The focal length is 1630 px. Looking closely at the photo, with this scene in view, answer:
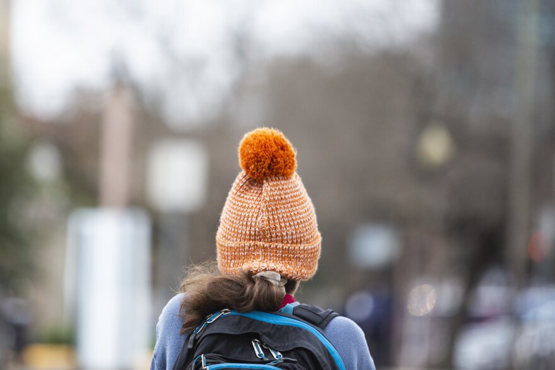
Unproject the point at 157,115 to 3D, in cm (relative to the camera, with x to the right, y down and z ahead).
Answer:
(-305, -176, 4131)

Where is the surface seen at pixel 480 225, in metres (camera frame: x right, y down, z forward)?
(3.31, 0.67, 26.61)

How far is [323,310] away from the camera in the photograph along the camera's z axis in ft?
14.7

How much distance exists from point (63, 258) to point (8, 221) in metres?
14.3

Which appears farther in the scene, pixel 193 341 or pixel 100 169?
pixel 100 169

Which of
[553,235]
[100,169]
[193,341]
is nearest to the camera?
[193,341]

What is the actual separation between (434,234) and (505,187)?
2.34m

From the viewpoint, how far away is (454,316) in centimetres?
2741

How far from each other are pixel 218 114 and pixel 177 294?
36212mm

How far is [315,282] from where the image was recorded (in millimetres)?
62969

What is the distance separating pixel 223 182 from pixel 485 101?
19364mm

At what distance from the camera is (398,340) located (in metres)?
33.7

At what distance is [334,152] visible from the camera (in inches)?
1494

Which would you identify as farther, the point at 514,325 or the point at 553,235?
the point at 553,235

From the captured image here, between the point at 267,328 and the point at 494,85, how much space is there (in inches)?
884

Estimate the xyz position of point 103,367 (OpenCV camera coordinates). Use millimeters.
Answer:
(-2013, 2111, 18797)

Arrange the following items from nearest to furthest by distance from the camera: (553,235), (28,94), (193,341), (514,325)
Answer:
(193,341) < (514,325) < (553,235) < (28,94)

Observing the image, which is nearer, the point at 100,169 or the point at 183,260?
the point at 183,260

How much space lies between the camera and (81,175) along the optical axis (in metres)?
50.3

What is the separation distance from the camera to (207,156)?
4325cm

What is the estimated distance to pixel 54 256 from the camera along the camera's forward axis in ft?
170

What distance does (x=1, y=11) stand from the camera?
59.3 meters

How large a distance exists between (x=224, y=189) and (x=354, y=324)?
4094cm
